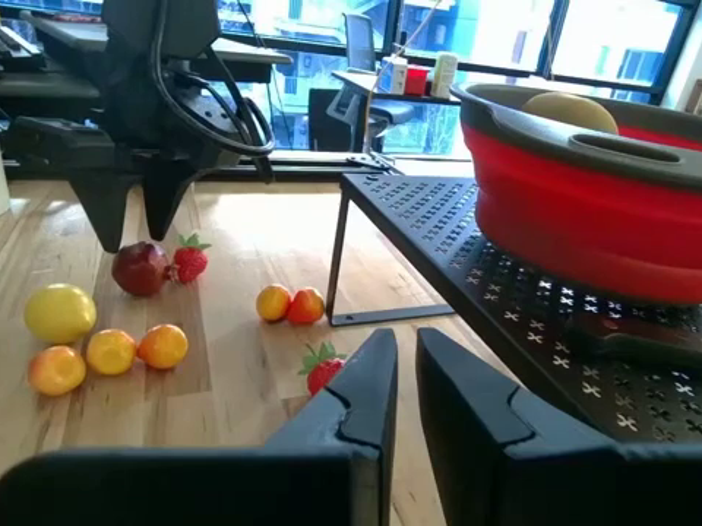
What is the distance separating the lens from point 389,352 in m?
0.090

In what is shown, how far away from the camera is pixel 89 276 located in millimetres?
445

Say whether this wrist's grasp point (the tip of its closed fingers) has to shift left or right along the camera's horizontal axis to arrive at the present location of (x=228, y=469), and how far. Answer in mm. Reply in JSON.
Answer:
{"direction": "left", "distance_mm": 23}

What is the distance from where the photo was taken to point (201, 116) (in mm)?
344

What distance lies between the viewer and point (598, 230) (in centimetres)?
19.3

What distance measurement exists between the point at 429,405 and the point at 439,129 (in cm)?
357.5

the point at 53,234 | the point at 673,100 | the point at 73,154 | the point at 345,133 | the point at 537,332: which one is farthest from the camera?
the point at 673,100

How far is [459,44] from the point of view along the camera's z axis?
3.424 meters

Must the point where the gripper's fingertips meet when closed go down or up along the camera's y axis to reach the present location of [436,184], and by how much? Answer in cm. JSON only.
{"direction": "up", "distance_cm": 7.9}

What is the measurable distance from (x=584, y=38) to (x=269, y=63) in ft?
11.125

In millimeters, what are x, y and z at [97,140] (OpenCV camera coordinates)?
(-163, -78, 308)

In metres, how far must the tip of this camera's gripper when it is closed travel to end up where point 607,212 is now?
0.120

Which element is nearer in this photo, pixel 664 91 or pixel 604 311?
pixel 604 311

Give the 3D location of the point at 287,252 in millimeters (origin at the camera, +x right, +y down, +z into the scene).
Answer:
(-71, -12, 541)

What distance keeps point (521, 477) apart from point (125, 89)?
14.49 inches

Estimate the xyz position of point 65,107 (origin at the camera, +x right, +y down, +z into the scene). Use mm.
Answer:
(-536, -292, 902)

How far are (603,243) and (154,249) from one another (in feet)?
1.173

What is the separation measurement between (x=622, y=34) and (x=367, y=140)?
236.4 centimetres

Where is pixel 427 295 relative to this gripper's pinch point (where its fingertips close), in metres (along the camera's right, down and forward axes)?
(0.065, 0.015, 0.378)

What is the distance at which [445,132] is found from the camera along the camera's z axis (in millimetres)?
3475

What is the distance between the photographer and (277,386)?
0.343 m

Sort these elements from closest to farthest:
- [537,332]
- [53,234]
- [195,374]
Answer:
[537,332]
[195,374]
[53,234]

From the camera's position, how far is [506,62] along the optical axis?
3533 millimetres

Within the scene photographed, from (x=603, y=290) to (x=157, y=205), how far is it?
14.01 inches

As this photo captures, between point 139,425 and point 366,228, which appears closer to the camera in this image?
point 139,425

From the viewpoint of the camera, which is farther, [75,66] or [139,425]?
[75,66]

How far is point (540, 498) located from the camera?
0.048m
